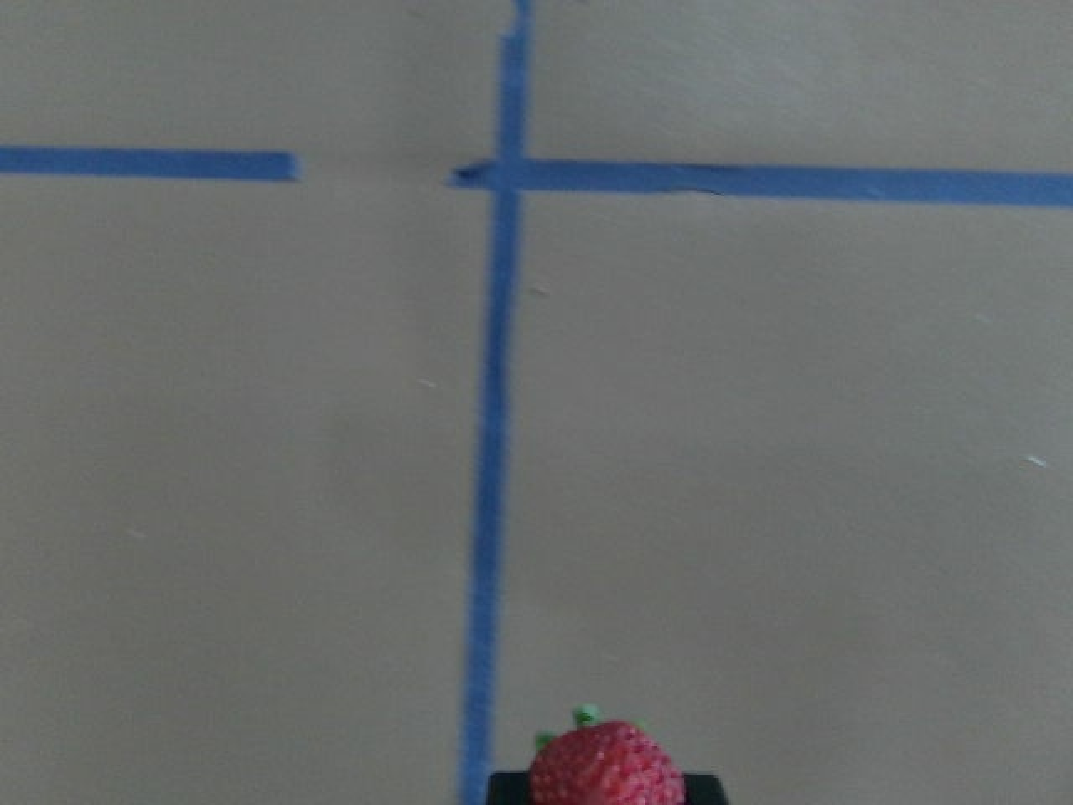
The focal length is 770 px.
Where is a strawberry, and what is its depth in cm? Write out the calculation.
Position in the image: (601, 763)
Edges: (537, 755), (666, 755)
Span in the image = 666 − 537 = 129 px
True span ≈ 2.5 cm
Depth = focal length × true span ÷ span in the image = 770 × 2.5 ÷ 129 = 14.9 cm
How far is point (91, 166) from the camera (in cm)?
27.0
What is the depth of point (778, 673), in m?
0.234
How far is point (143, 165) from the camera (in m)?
0.267
